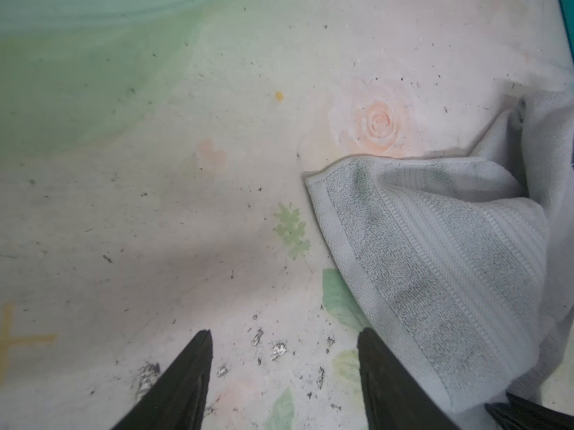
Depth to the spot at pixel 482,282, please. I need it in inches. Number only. 6.4
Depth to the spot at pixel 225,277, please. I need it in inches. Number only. 5.5
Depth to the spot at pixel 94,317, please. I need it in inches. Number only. 4.5
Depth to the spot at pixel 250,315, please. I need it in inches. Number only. 5.7
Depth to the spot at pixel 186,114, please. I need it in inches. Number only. 5.3
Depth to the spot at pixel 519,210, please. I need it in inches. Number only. 6.9
